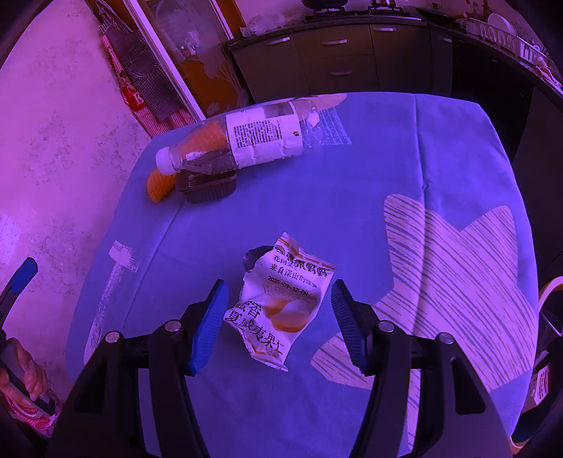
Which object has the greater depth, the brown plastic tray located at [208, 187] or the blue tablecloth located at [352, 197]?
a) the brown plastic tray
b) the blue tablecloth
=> a
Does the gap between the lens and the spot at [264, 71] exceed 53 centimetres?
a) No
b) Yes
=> b
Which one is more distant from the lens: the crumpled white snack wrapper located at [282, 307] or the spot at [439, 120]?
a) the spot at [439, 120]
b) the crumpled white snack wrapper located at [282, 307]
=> a
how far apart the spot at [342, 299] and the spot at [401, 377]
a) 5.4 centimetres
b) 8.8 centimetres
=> a
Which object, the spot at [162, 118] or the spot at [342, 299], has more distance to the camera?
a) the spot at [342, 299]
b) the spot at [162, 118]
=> b
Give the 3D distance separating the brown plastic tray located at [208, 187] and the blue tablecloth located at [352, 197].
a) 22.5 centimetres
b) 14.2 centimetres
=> b
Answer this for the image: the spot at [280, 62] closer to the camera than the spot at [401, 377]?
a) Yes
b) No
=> b
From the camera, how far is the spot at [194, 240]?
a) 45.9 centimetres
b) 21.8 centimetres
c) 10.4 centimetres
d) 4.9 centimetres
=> b
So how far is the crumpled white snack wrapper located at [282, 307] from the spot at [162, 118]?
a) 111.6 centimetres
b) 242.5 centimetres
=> a
